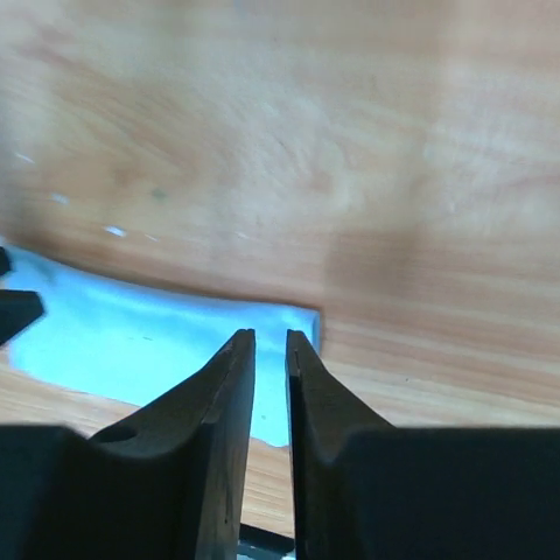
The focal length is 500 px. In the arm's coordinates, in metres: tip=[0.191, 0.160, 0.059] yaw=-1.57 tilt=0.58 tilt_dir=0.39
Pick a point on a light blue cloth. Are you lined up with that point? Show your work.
Light blue cloth: at (124, 337)
Spot straight below the gripper: (302, 291)
Error right in the image: about -0.078 m
Error up in the image: about -0.027 m
Image right, in the arm's axes = (cos(yaw), sin(yaw)) = (cos(-1.57), sin(-1.57)) = (0.001, -1.000)
Image up, in the arm's axes = (-sin(yaw), cos(yaw)) = (1.000, 0.001)
Move = error right * image right + error up * image up = -0.078 * (0.001, -1.000) + (-0.027) * (1.000, 0.001) = (-0.027, 0.078) m
Target = tip + move = (0.191, 0.160) + (-0.027, 0.078) = (0.164, 0.238) m
Length of the move = sqrt((-0.027)^2 + 0.078^2) = 0.083 m
Lined up (within 0.02 m)? 0.083 >= 0.02, so no
